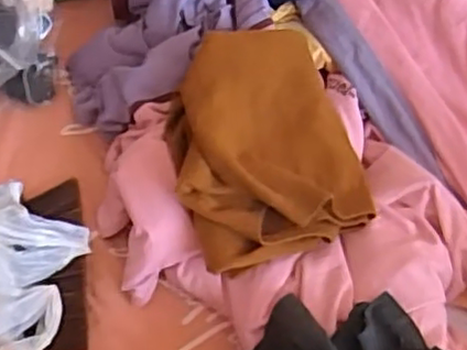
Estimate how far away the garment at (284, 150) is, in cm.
86.1
